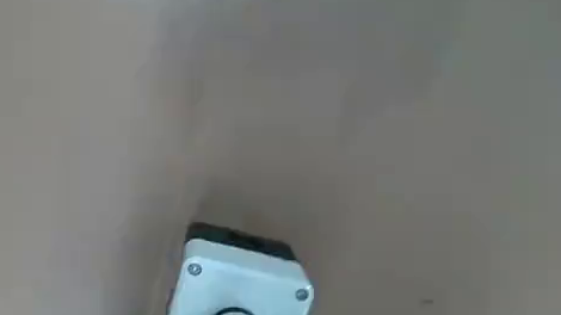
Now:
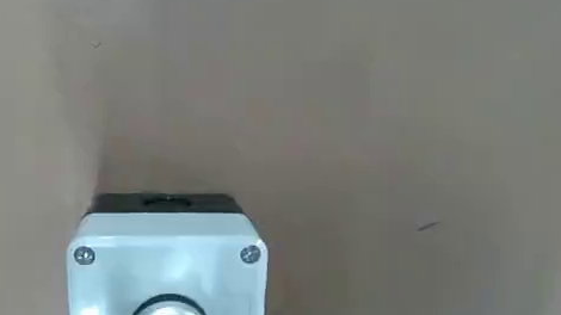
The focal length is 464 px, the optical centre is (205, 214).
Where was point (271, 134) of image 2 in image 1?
[328, 207]
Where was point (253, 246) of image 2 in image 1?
[305, 289]
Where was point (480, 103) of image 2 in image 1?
[488, 220]
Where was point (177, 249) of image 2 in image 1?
[252, 279]
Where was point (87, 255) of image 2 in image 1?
[196, 269]
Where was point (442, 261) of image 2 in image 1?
out of view
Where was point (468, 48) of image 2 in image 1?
[487, 179]
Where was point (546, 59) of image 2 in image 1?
[544, 200]
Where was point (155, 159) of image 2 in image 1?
[241, 206]
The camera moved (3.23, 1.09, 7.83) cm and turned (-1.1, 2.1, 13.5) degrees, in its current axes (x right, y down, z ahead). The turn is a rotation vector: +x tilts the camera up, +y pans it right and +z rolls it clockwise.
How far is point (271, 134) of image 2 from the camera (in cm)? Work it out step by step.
Match in image 1: (328, 207)
Lens distortion: small
Corrected for the turn = (328, 207) rotated by (1.1, -2.1, -13.5) degrees = (304, 172)
Disparity in y = 172 - 134 = 38 px
Pixels from centre = 172 - 214 = -42 px
Depth = (focal length * move down - pixels from centre * move ahead) / disparity = (464 * 1.09 - (-42) * 7.83) / 38 = (505.76 - (-328.86)) / 38 = 834.62 / 38 = 22.0 cm
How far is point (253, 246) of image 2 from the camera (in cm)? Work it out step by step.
Match in image 1: (305, 289)
Lens distortion: small
Corrected for the turn = (305, 289) rotated by (1.1, -2.1, -13.5) degrees = (301, 256)
Disparity in x = 301 - 253 = 48 px
Pixels from centre = 301 - 205 = 96 px
Depth = (focal length * move right - pixels from centre * move ahead) / disparity = (464 * 3.23 - 96 * 7.83) / 48 = (1498.72 - 751.68) / 48 = 747.04 / 48 = 15.6 cm
